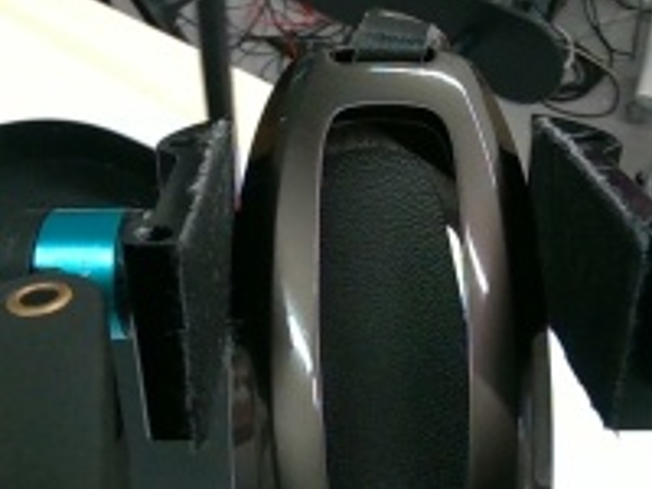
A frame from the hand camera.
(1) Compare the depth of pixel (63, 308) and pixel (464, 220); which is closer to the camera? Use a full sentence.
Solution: In the comparison between pixel (63, 308) and pixel (464, 220), the closer to the camera is pixel (63, 308).
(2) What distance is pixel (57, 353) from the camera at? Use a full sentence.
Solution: Looking through the camera, pixel (57, 353) is about 6.4 centimeters away.
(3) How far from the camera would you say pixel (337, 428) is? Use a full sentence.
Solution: Pixel (337, 428) lies at roughly 9.1 centimeters from the camera.
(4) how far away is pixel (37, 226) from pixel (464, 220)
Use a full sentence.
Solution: The 3D distance between pixel (464, 220) and pixel (37, 226) comes to 5.4 centimeters.
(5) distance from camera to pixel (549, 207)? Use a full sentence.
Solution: The estimated depth of pixel (549, 207) from the camera is 9.9 centimeters.
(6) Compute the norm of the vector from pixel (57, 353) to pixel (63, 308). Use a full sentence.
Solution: A string stretched from pixel (57, 353) to pixel (63, 308) would measure 0.8 centimeters.
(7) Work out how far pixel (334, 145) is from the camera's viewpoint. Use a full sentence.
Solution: The distance between the lens and pixel (334, 145) is 10.1 centimeters.
